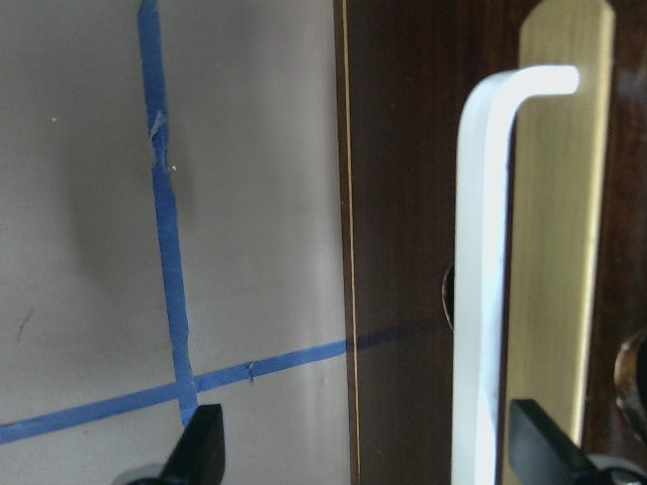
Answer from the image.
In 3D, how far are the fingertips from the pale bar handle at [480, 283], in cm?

6.2 centimetres

